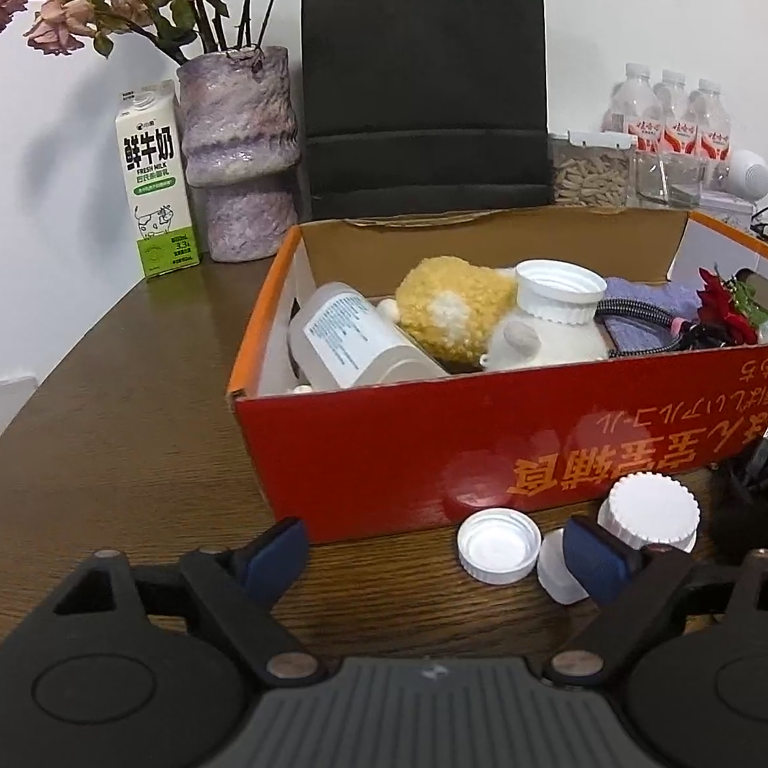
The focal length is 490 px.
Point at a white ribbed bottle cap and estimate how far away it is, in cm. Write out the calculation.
Position in the image: (500, 541)
Opposite edges: (457, 546), (540, 546)
Size in pixels = 540 - 457 = 83 px
True size: about 3.0 cm
Distance from the camera = focal length * true size / size in pixels = 490 * 3.0 / 83 = 17.7 cm
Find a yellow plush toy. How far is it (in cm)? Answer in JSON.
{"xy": [449, 303], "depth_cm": 24.5}
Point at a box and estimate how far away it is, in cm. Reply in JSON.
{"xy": [148, 132], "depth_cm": 41.5}
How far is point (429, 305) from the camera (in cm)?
24.7
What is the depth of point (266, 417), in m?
0.140
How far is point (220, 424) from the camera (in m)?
0.252
